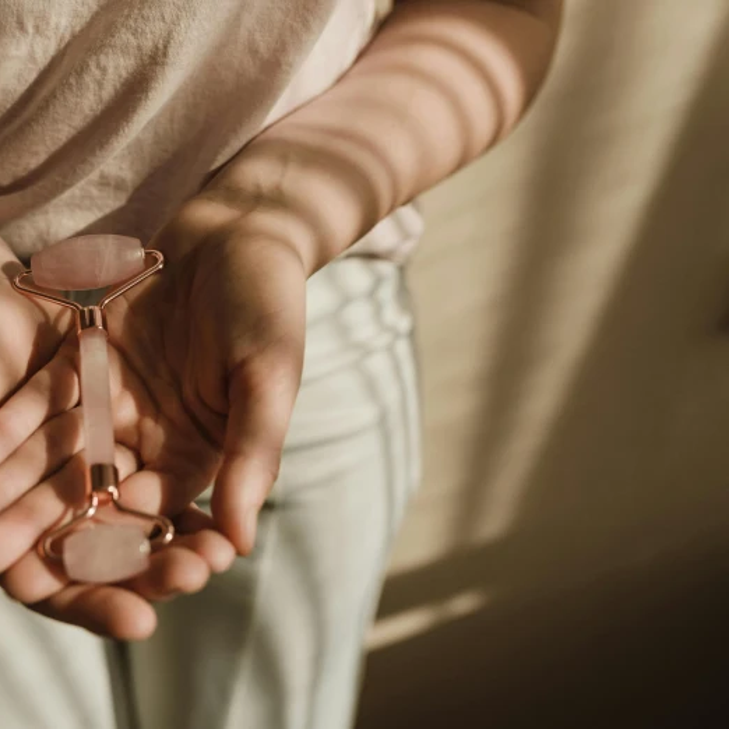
Q: how about the pale pink gemstone seen at (97,398), is it farther than 80 centimetres from the camera
Options: Yes | No
A: No
Q: distance from the rose quartz face roller seen at (88,525) to the pale pink gemstone seen at (97,398)?
Options: 4.8 centimetres | 2.6 centimetres | 1.4 centimetres | 0.7 centimetres
A: 4.8 centimetres
Q: Say the depth of the rose quartz face roller.
Options: 13.2 centimetres | 26.0 centimetres | 51.2 centimetres | 100.9 centimetres
A: 51.2 centimetres
Q: How much distance separates the camera from the spot at (38,341)?
Options: 87.7 centimetres | 23.4 centimetres | 36.3 centimetres | 56.4 centimetres
A: 56.4 centimetres
Q: camera to the spot at (266,398) distance pls
Options: 22.9 centimetres | 10.7 centimetres | 49.1 centimetres
A: 49.1 centimetres
Q: How far is the spot at (337,109) from me, looking through this camera?
Options: 32.5 centimetres | 112.6 centimetres | 60.5 centimetres
A: 60.5 centimetres
